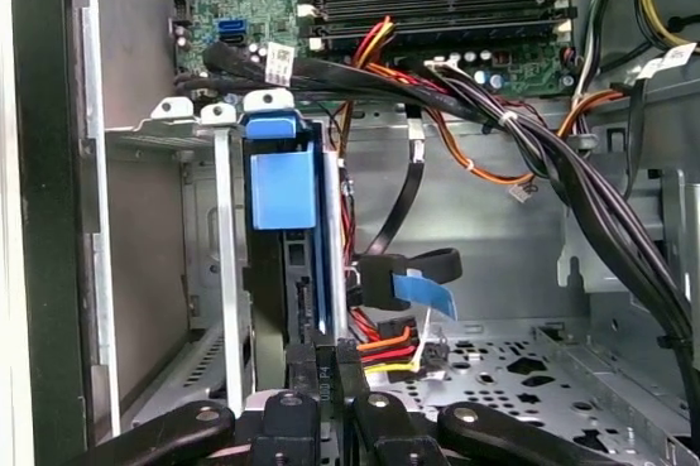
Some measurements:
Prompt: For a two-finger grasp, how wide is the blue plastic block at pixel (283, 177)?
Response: 0.9 inches

